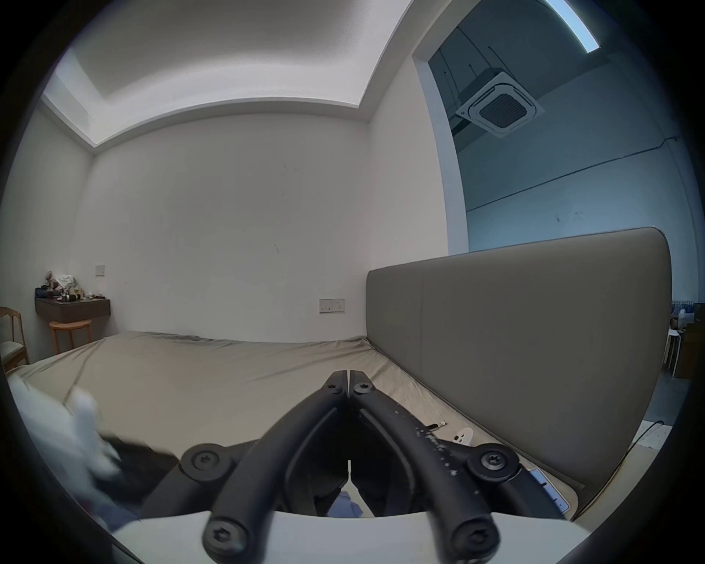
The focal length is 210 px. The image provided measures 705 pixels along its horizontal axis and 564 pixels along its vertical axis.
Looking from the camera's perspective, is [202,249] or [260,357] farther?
[202,249]

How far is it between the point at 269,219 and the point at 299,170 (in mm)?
443

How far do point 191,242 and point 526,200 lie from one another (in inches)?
238.50

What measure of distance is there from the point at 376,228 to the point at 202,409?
4.627 feet

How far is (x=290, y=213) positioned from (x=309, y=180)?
0.961 ft

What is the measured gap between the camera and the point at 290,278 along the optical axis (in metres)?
1.388

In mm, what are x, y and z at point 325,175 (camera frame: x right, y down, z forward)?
(-208, -818, 1448)

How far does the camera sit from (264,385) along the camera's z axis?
0.728 meters

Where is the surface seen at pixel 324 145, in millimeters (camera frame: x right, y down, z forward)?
(-232, -1104, 1444)

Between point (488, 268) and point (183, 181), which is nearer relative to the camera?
point (488, 268)

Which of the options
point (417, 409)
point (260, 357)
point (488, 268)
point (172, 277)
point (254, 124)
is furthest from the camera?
point (254, 124)

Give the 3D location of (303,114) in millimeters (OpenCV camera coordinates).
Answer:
(-428, -1464, 1391)

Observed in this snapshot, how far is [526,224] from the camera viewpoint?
145.64 inches

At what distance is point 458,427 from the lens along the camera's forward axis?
455 mm

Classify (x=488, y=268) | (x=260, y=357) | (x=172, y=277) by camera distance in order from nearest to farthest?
(x=488, y=268) < (x=260, y=357) < (x=172, y=277)

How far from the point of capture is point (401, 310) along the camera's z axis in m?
0.935

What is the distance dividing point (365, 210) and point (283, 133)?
3.114ft

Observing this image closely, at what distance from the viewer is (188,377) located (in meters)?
0.662

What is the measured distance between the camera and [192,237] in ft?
3.938

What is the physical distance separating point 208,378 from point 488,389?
1.029 metres

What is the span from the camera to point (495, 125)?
207.2 centimetres

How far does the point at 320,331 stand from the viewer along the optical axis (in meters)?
1.437

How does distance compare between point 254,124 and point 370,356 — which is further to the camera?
point 254,124
